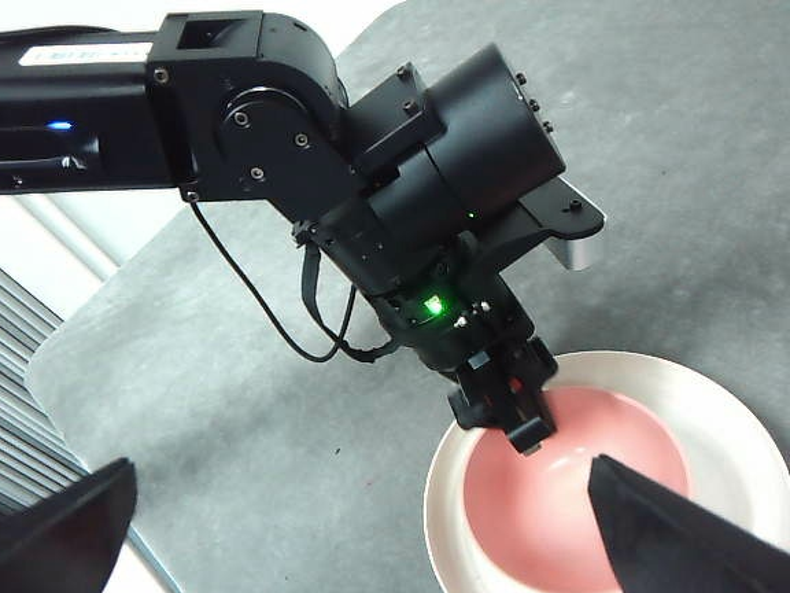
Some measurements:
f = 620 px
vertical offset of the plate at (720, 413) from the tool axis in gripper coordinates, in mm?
Go 106 mm down.
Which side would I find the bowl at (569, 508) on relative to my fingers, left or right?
The answer is right.
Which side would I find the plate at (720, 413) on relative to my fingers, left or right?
The answer is right.
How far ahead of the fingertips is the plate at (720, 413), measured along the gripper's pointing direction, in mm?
Roughly 216 mm.
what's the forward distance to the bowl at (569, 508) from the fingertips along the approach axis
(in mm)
Estimated 204 mm.
